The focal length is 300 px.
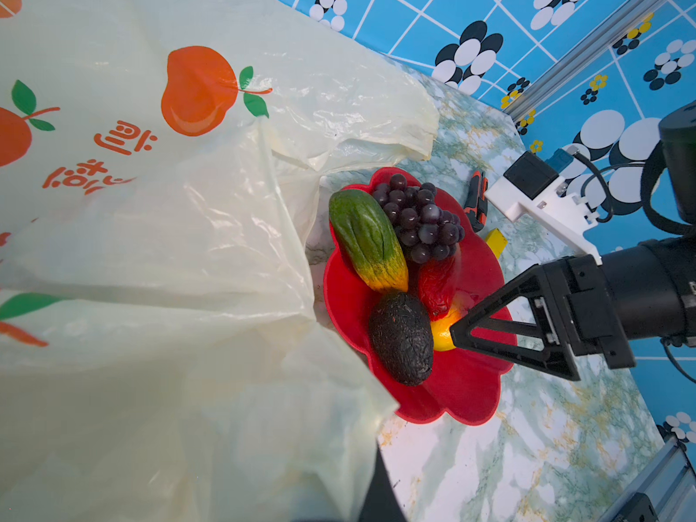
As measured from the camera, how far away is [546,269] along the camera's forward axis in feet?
0.616

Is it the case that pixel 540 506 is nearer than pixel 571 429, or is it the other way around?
pixel 540 506

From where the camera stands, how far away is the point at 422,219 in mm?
284

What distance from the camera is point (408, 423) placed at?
0.297m

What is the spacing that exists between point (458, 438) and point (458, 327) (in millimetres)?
155

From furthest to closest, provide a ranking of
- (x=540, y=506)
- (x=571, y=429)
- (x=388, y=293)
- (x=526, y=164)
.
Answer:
(x=571, y=429), (x=540, y=506), (x=388, y=293), (x=526, y=164)

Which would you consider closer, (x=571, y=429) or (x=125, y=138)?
(x=125, y=138)

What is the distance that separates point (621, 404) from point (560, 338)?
0.494m

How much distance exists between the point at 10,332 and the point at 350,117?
21.3cm

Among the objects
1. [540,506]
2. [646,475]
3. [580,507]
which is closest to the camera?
[540,506]

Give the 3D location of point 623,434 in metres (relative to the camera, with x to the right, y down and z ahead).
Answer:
(0.434, 0.255, 0.483)

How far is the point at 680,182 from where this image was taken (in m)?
0.171

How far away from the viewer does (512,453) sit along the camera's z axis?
352 mm

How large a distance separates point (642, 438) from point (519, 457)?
33.1 cm

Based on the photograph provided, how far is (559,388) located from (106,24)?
61.2cm

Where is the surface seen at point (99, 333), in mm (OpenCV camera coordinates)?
(-66, 18, 79)

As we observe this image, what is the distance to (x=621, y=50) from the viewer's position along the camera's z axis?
0.601 metres

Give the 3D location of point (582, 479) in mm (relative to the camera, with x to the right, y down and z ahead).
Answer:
(299, 261, 396)

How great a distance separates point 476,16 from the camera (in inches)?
21.34

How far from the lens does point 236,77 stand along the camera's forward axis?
193 mm

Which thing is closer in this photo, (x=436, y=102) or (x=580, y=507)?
(x=580, y=507)

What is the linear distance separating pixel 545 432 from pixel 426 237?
0.308 m

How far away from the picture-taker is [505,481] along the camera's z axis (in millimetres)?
333
